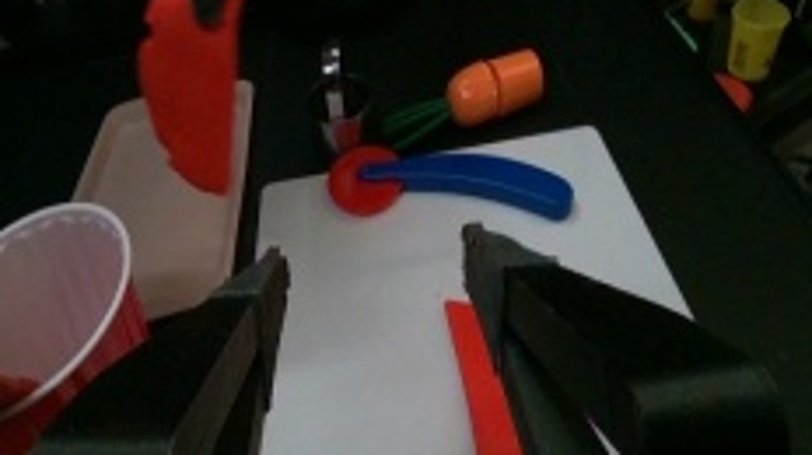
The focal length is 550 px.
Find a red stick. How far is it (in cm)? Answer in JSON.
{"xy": [488, 411], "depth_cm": 32.8}
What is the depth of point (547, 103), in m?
0.521
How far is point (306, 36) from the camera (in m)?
0.652
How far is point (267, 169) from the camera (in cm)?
51.6
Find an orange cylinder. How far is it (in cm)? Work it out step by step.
Position in the image: (488, 82)
Endpoints: (448, 103), (544, 70)
Size in the image = √((544 − 448)² + (103 − 70)²) = 102 px
True size ≈ 9.3 cm
Depth = focal length × true size / size in the image = 550 × 9.3 / 102 = 50.1 cm
